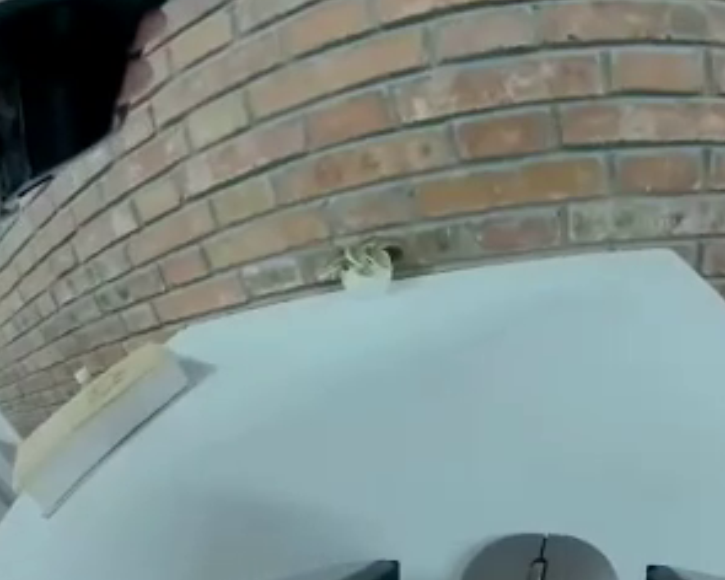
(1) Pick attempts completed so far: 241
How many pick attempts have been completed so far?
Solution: 241 pick attempts
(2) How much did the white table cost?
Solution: The photo can't tell us what the table cost.
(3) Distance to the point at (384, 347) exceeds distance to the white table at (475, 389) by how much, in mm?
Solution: 114
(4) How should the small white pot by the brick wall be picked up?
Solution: Gently, keeping it upright
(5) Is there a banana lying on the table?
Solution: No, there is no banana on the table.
